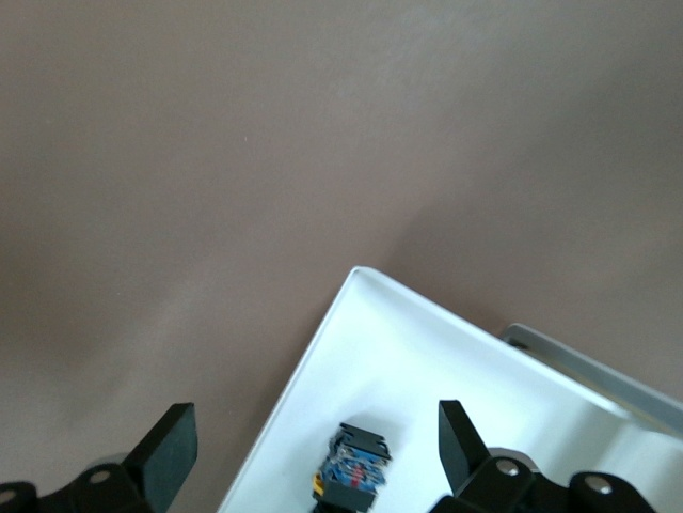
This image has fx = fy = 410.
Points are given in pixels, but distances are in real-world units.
what is distance between the spot at pixel (x=519, y=158) and the spot at pixel (x=206, y=490)
Round it.
0.39 m.
Give a pixel on the white drawer floor, and its distance along the optical axis in meters.
(x=427, y=363), 0.27 m
distance camera the spot at pixel (x=189, y=479)
Round it.
0.36 m.
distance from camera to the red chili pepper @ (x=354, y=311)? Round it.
Not in the image.
